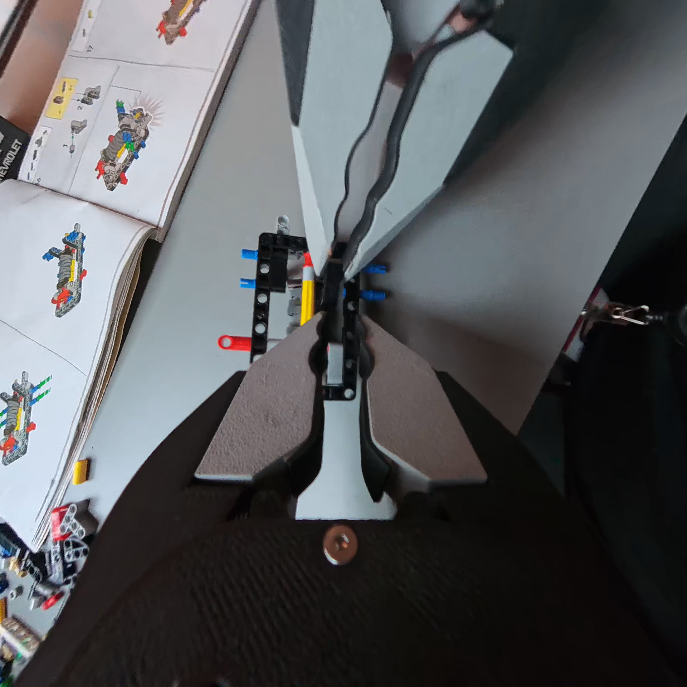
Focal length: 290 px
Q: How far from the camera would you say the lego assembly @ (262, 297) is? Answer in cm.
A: around 15.6 centimetres
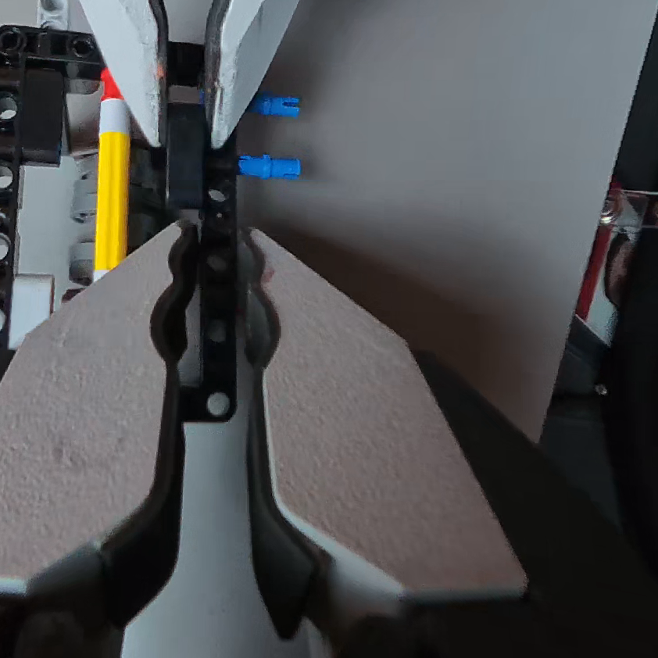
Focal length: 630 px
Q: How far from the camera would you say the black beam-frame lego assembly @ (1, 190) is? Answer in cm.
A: around 12.5 centimetres
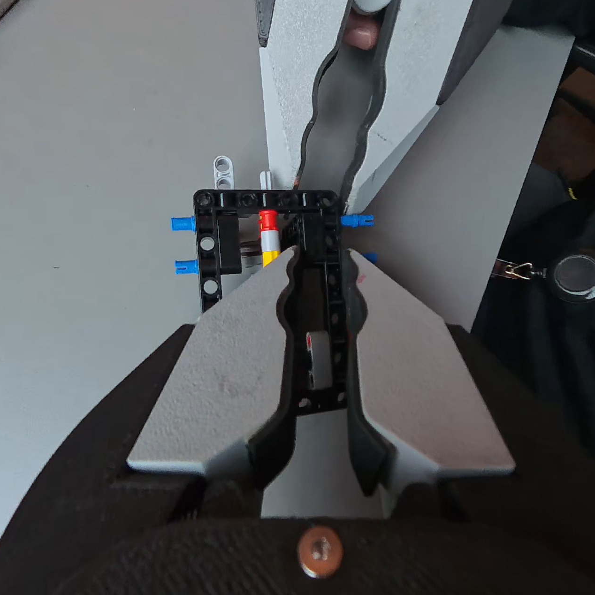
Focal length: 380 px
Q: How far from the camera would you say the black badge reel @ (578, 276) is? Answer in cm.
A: around 20.5 centimetres
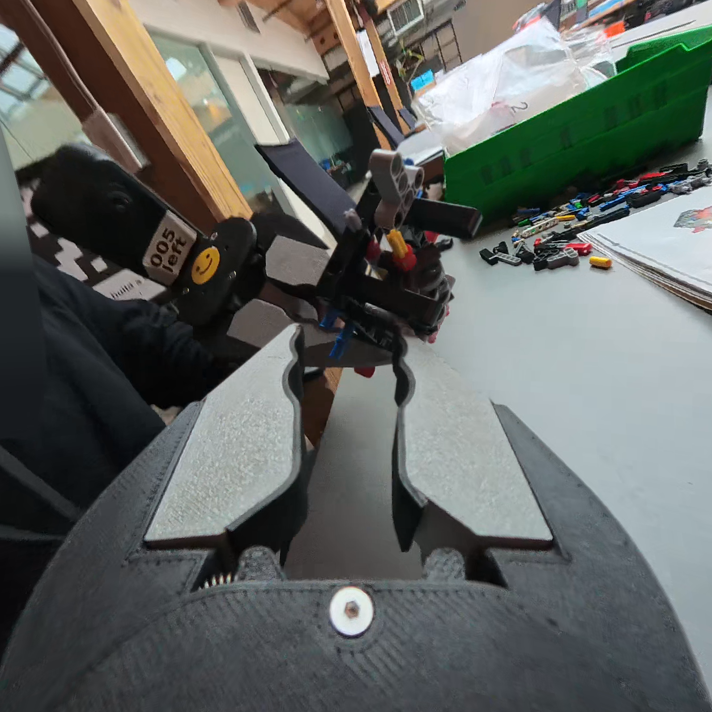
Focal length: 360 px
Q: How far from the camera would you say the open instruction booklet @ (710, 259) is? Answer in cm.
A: around 25.1 centimetres
